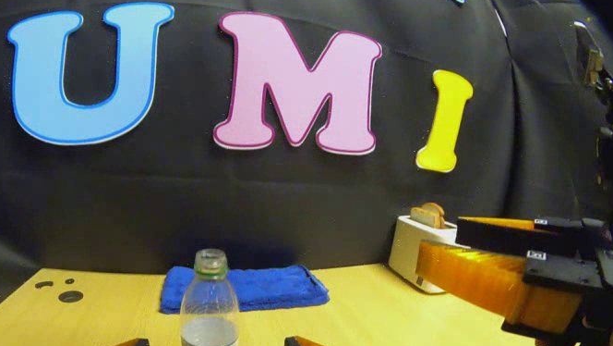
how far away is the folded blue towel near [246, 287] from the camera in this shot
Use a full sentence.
From where the picture was taken, the folded blue towel near [246, 287] is about 55.1 centimeters away.

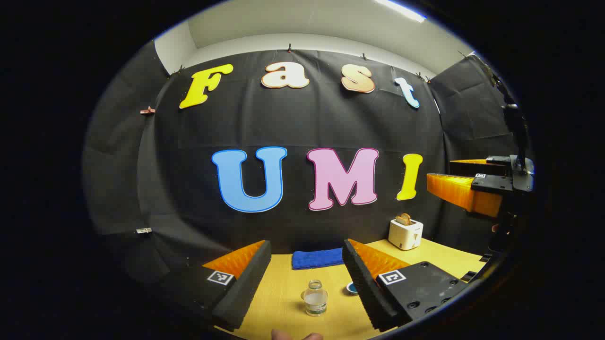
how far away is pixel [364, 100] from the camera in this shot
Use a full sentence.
From where the picture was taken, pixel [364, 100] is about 67.2 centimeters away.

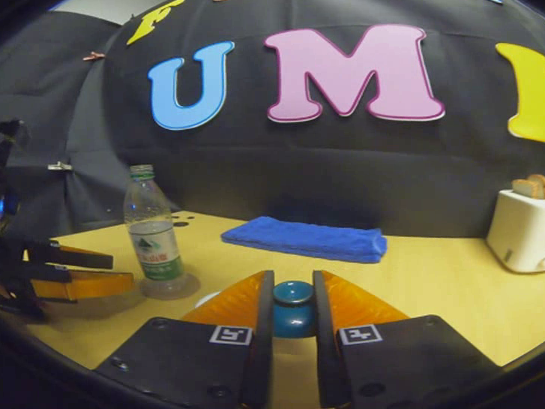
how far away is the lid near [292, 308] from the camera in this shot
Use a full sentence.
From where the picture was taken, the lid near [292, 308] is about 11.3 centimeters away.

